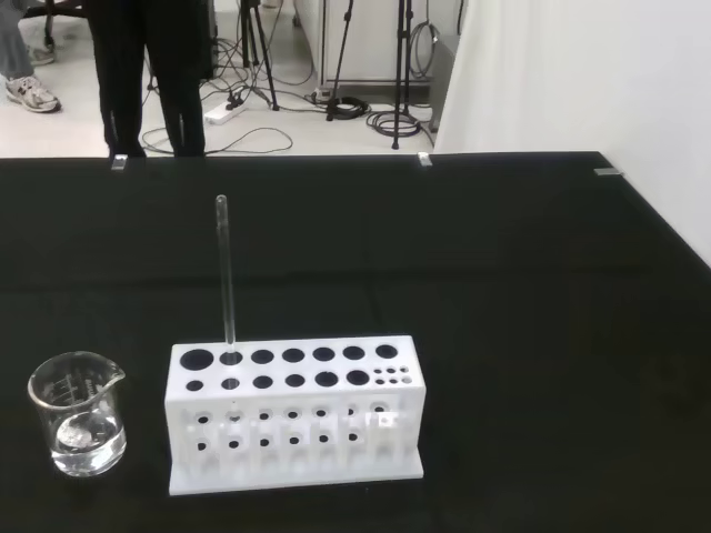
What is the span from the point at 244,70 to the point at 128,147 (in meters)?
1.189

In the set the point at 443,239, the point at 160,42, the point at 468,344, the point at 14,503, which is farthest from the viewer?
the point at 160,42

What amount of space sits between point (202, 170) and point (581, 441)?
69.7cm

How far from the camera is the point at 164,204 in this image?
3.249 feet

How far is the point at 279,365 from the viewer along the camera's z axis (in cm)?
62.1

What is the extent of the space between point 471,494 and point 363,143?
2.341 meters

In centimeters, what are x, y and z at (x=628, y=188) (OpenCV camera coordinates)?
(44.2, -13.1, 112.3)

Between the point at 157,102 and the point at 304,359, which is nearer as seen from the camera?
the point at 304,359

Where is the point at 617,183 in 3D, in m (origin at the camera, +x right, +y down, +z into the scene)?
(0.427, -0.139, 1.131)

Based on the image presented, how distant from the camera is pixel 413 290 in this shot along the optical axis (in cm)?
86.3

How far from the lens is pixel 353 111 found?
3.054 meters

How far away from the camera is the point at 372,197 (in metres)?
1.048

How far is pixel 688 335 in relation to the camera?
2.716 feet

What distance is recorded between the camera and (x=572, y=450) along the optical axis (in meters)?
0.675

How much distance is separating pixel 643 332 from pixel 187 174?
69.5 cm

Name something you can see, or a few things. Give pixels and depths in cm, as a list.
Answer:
- rod (226, 272): 59.1 cm
- rack (293, 409): 60.3 cm

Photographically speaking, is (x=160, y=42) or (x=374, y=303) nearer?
(x=374, y=303)

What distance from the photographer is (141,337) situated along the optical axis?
76.5 cm
